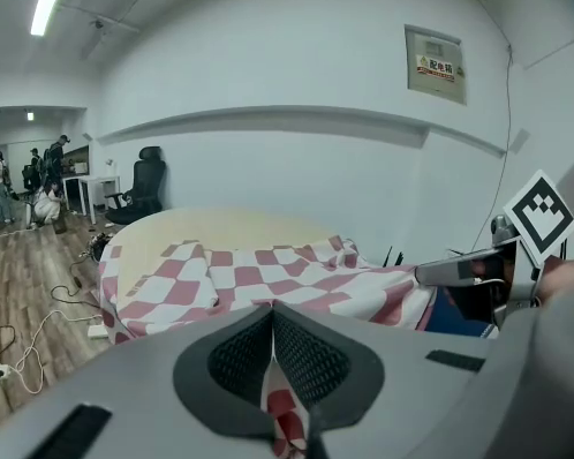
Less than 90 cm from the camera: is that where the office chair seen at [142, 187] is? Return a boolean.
false
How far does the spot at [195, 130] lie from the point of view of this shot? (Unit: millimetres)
1480 mm
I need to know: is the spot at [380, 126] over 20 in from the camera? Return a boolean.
true
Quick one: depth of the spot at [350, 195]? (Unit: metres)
1.298 m
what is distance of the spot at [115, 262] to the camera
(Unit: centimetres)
35.0 cm
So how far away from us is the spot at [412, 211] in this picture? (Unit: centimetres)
117.7 cm
